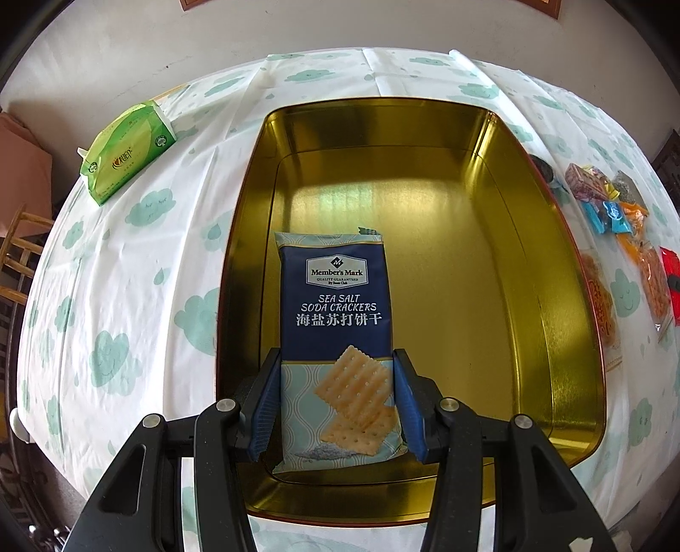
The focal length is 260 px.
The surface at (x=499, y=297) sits 0.143 metres from the camera.
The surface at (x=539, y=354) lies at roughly 0.125 metres from the camera.
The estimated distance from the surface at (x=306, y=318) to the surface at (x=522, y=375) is 0.132 metres.
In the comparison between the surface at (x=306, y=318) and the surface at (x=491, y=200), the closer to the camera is the surface at (x=306, y=318).
